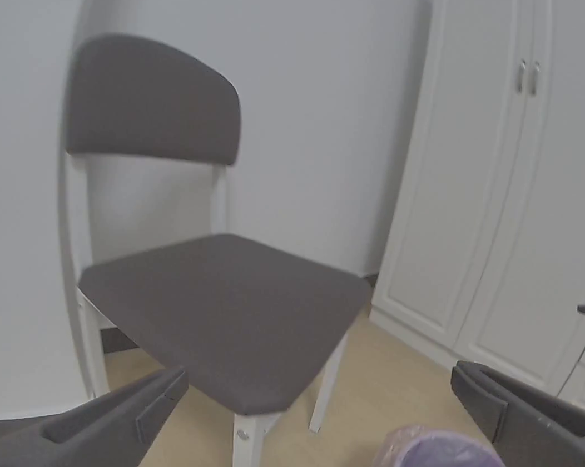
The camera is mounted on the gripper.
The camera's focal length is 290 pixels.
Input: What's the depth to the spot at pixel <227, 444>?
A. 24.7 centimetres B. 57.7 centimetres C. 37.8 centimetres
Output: B.
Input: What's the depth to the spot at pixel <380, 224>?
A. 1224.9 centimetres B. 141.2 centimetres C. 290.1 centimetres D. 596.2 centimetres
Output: B.
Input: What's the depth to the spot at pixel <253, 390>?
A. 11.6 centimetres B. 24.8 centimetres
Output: B.
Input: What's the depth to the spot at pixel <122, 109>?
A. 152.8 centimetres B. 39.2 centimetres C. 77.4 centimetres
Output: B.
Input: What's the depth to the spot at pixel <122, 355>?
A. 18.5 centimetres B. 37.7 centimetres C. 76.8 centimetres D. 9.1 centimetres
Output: C.
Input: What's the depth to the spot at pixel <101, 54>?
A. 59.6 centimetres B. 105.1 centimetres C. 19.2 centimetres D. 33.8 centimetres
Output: D.
